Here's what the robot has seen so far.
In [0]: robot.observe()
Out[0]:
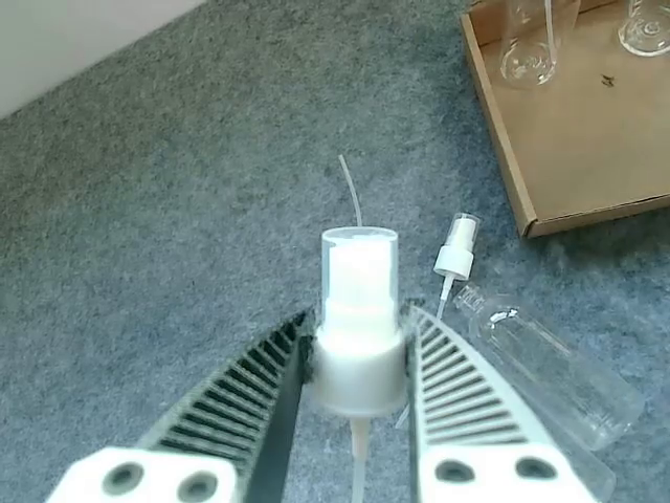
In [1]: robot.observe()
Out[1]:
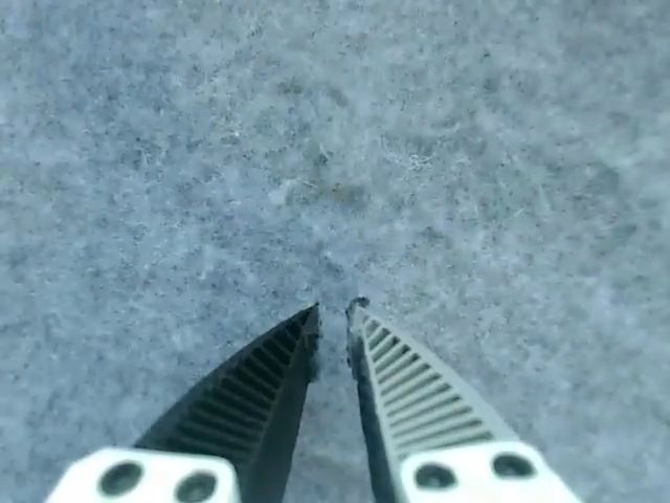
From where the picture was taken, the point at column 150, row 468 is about 7.4 cm away.
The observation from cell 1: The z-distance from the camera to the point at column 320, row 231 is 13.7 cm.
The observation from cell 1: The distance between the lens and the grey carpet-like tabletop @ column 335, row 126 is 13.8 cm.
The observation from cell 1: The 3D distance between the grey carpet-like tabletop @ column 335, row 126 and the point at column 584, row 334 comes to 9.0 cm.
